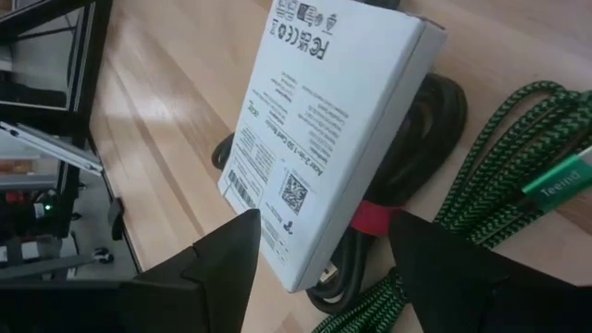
<question>What's the distance between the gripper's fingertips and the white printed packet located at column 323, row 120? (in centimetres)</question>
<answer>3.7 cm</answer>
